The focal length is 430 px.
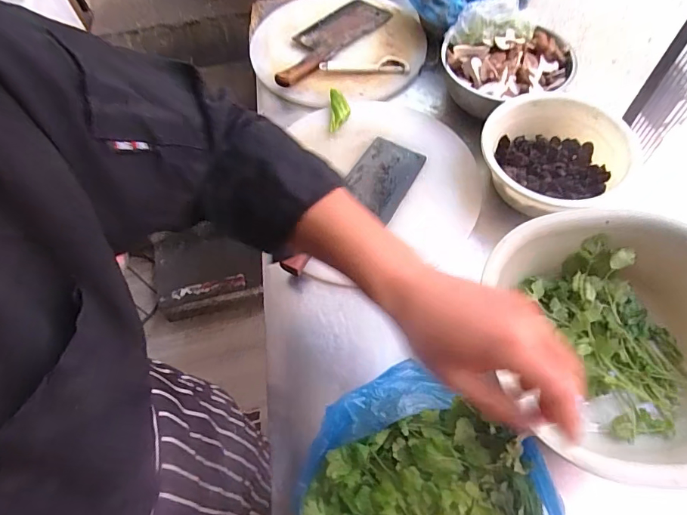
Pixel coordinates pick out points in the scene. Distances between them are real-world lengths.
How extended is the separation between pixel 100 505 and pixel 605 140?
2.549 ft

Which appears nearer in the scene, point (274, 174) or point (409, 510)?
point (274, 174)

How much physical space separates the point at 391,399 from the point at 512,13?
71.6 centimetres

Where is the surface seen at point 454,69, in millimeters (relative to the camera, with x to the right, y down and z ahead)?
(198, -335, 744)

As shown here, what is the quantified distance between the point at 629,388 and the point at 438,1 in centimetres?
74.6

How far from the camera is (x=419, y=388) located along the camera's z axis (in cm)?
47.0

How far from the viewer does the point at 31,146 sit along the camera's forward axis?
0.699 feet

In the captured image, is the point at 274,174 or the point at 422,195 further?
the point at 422,195

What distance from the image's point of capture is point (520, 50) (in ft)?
2.415

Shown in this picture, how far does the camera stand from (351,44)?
2.892 feet

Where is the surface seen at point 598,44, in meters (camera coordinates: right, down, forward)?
(0.592, -0.494, 0.949)

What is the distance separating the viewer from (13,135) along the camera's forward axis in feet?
0.675

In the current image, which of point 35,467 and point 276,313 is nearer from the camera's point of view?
point 35,467

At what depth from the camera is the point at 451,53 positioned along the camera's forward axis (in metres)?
0.735

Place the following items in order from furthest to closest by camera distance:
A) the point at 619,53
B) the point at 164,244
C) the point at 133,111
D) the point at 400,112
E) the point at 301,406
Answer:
the point at 164,244, the point at 619,53, the point at 400,112, the point at 301,406, the point at 133,111

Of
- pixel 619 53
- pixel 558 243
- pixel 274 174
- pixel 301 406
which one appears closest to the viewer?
pixel 274 174

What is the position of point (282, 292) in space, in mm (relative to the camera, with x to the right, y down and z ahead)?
(-90, 52, 650)

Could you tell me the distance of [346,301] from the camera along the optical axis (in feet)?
2.064

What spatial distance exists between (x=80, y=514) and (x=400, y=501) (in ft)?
0.962

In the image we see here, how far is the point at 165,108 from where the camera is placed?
31.1cm

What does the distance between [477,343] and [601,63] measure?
94.2 cm

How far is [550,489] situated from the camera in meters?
0.437

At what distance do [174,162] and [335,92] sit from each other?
522 millimetres
